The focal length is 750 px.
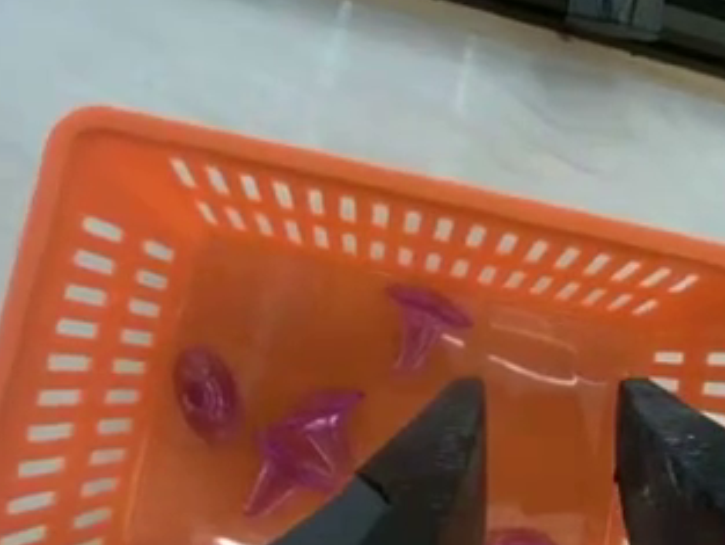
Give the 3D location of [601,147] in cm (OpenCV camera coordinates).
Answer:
(6.8, -3.6, 20.8)

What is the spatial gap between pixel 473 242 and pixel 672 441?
93 millimetres

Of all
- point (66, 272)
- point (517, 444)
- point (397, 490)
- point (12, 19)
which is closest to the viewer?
point (397, 490)

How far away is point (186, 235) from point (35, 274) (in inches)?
2.03

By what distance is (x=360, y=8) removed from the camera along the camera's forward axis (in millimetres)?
215

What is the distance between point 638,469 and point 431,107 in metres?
0.141

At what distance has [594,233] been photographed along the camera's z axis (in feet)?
0.484

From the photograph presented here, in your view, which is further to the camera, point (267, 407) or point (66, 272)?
point (267, 407)

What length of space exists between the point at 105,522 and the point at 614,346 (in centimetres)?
13.4

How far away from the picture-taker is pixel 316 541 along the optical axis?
6.4 centimetres

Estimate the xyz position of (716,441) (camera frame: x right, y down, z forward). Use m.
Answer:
(0.040, 0.019, 0.079)

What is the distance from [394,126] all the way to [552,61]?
4.9 centimetres

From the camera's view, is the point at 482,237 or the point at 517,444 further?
the point at 517,444

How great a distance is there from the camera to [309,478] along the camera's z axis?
194 millimetres

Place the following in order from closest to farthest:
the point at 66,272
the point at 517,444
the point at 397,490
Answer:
the point at 397,490 < the point at 66,272 < the point at 517,444

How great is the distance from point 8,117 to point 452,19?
119 mm

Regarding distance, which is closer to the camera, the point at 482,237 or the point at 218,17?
the point at 482,237

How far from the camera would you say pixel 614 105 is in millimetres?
210

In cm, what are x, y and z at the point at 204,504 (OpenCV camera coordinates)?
(-3.8, 5.8, 19.6)

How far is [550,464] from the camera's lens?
194 mm

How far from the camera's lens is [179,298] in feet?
0.659

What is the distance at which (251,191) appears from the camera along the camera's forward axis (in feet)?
0.558

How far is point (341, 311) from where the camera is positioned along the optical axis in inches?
7.89
